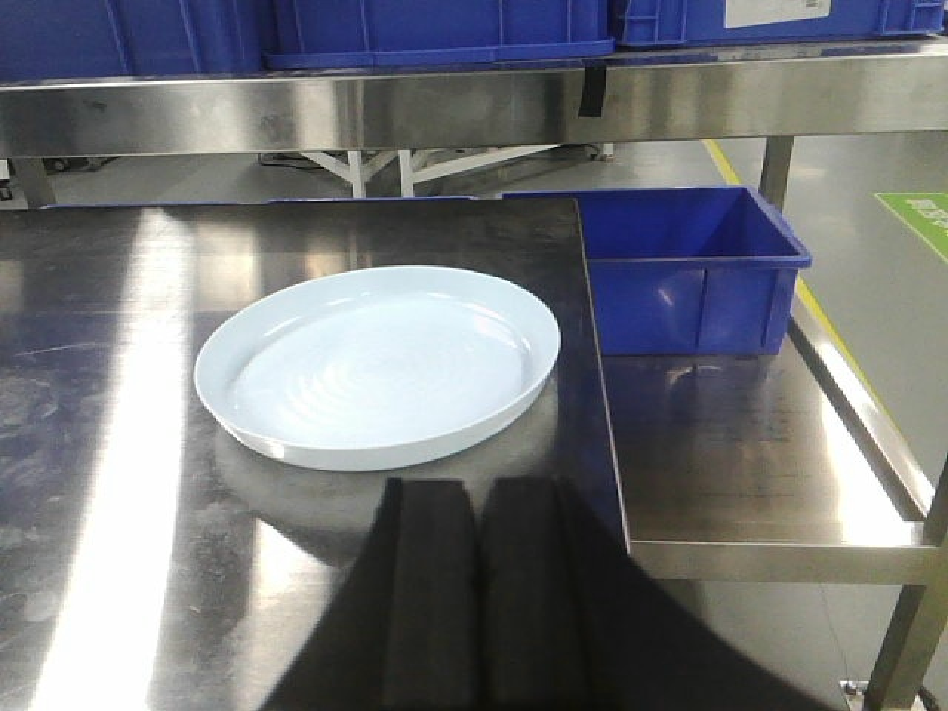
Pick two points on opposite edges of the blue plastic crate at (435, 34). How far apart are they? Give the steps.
True size ≈ 32.9 cm
Edges: (277, 34), (608, 34)
Size in the image = 608 - 277 = 331 px
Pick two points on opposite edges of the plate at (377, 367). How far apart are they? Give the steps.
True size ≈ 17.5 cm
Edges: (196, 386), (557, 350)
Size in the image = √((557 - 196)² + (386 - 350)²) = 363 px
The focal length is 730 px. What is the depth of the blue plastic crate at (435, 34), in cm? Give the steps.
Depth = focal length × true size / size in the image = 730 × 32.9 / 331 = 72.6 cm
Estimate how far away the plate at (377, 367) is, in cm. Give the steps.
Depth = focal length × true size / size in the image = 730 × 17.5 / 363 = 35.2 cm
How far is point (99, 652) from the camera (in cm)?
24.5
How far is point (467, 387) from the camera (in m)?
0.367
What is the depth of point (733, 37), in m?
0.720
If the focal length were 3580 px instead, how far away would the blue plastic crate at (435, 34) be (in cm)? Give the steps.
Depth = focal length × true size / size in the image = 3580 × 32.9 / 331 = 355.8 cm
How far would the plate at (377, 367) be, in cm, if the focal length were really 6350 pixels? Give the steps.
Depth = focal length × true size / size in the image = 6350 × 17.5 / 363 = 306.1 cm
